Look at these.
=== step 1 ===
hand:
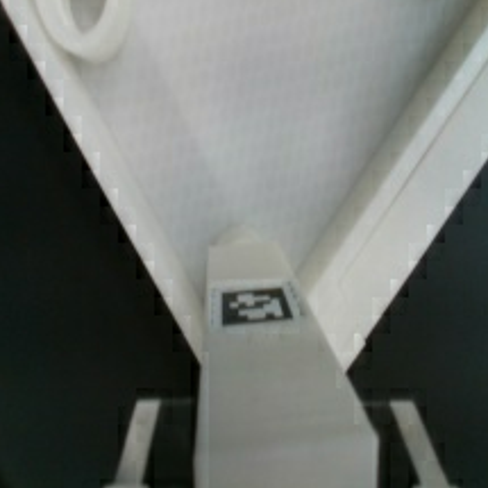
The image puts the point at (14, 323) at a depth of 180 millimetres.
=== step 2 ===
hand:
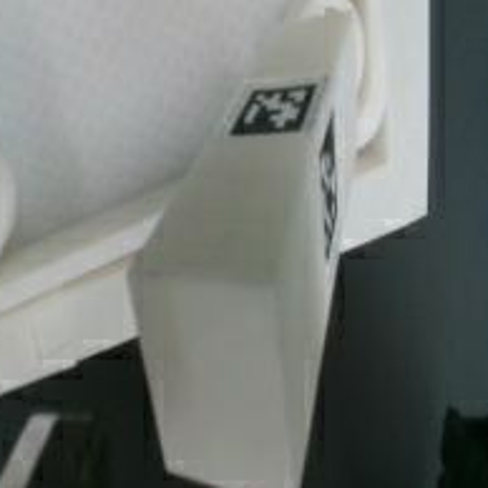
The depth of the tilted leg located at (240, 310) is 71 millimetres.
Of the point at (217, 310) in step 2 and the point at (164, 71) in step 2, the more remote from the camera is the point at (164, 71) in step 2.
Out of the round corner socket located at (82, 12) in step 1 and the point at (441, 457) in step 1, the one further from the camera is the point at (441, 457) in step 1.
